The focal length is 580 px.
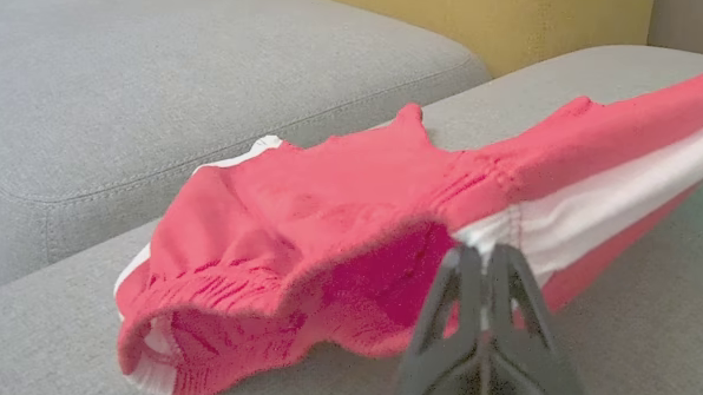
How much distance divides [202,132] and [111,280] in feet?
0.863

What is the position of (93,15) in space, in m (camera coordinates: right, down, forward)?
(-0.336, -0.241, 0.860)

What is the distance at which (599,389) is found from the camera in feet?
0.680

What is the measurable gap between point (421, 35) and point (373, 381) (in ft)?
2.005

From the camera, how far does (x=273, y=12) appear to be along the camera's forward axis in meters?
0.841

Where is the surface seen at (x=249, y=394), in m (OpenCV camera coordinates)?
(-0.039, 0.077, 0.235)

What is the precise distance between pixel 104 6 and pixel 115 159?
45.9cm

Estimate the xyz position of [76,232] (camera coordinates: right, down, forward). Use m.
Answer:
(-0.213, 0.029, 0.510)

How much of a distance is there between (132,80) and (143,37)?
132mm

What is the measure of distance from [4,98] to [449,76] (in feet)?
1.539

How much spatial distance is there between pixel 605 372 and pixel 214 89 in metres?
0.502

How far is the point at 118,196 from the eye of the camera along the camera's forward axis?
52.1 cm

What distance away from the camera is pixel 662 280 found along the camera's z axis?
9.99 inches

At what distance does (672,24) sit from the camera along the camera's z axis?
33.32 inches

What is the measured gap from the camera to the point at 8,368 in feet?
0.902

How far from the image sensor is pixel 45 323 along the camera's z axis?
30.1 centimetres

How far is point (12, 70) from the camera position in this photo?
2.388ft

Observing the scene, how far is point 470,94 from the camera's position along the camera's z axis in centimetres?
54.0
